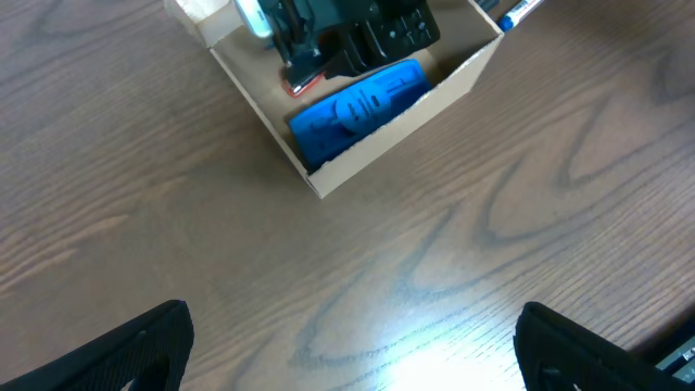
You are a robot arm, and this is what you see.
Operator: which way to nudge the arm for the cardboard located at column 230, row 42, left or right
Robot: left
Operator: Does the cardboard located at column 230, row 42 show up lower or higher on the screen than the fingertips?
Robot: higher
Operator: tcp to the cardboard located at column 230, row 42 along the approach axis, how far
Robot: 10 inches
